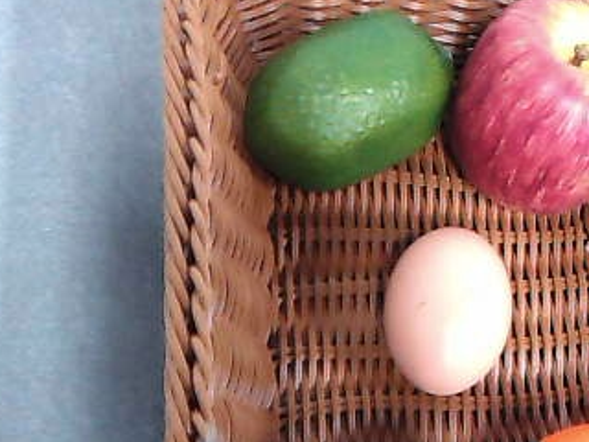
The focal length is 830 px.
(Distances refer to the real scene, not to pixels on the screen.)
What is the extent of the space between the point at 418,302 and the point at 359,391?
0.044 meters

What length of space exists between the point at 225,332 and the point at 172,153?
0.058 m

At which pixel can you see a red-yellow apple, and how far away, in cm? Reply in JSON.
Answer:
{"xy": [554, 102], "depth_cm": 27.0}

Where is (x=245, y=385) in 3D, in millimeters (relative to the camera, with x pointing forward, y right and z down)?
(261, -15, 52)

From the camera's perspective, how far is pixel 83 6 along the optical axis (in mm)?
361

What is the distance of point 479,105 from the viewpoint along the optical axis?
11.40 inches

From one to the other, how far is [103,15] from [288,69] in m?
0.112

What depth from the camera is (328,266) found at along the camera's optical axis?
0.311 metres

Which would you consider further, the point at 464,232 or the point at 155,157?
the point at 155,157

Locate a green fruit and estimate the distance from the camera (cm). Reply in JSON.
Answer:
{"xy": [346, 98], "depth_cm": 28.0}

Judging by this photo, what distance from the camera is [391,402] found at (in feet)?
0.957

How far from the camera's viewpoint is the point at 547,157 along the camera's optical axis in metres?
0.279

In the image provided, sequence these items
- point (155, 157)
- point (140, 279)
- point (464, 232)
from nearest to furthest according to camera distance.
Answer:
point (464, 232) → point (140, 279) → point (155, 157)

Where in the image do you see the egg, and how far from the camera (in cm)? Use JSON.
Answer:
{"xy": [448, 310], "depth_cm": 26.8}

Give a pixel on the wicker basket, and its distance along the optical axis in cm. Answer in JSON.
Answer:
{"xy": [199, 197], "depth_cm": 25.7}

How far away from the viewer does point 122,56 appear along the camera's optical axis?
0.353 metres

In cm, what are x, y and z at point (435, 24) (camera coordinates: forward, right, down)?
(34.3, 5.8, -8.0)

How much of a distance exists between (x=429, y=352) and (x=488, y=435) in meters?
0.050

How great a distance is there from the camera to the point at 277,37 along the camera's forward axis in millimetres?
338

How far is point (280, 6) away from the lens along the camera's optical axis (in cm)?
32.9

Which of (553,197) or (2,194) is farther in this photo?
(2,194)
